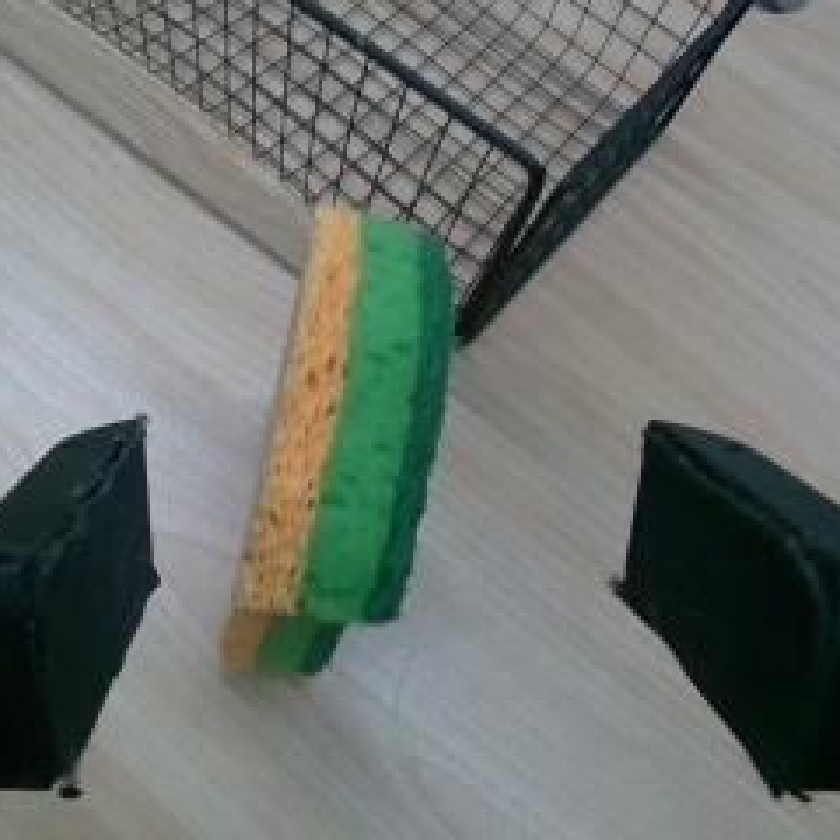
For the sponge, the width is 1 inch.
The depth of the sponge is 5 inches.
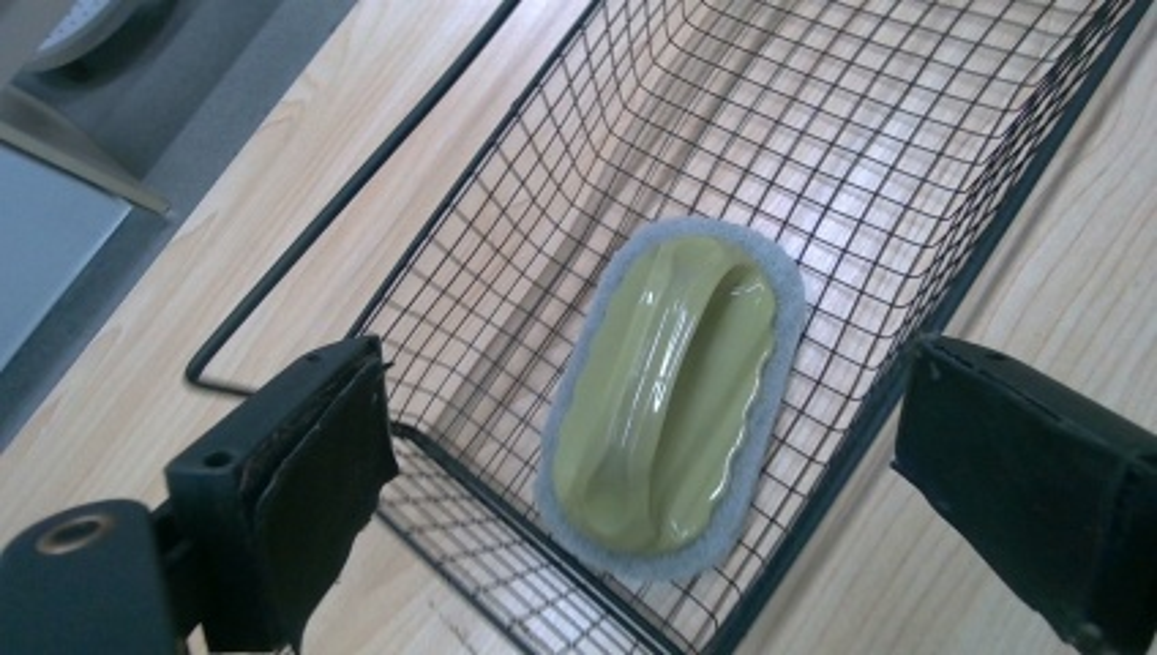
The depth of the basket is 10 inches.
